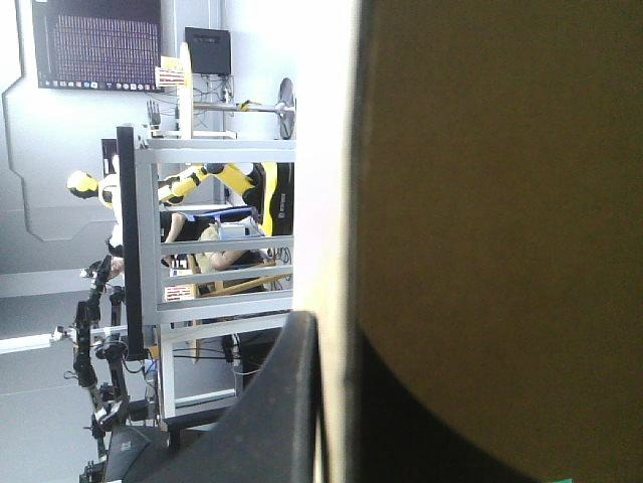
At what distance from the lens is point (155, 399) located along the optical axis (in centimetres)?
234.5

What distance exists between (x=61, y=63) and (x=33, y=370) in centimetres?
256.6

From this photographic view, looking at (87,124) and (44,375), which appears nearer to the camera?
(44,375)

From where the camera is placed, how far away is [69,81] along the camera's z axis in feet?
14.466

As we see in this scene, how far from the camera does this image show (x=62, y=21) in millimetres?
4297

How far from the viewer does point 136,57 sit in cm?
454.7

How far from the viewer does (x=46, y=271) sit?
181.75 inches

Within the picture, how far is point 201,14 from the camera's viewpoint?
183.90 inches

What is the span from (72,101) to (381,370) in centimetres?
499.2

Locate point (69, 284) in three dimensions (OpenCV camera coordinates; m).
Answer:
(-2.293, 0.625, 4.642)

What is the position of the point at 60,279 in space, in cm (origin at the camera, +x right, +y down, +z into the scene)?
(-236.0, 57.5, 461.1)

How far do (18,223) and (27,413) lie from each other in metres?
1.965

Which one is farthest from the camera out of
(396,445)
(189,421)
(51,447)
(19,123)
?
(19,123)

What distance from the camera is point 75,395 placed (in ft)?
10.858

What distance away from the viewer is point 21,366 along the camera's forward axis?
3.522 metres

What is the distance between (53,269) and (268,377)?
5199 mm

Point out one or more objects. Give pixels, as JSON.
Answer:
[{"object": "board", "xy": [482, 182]}]
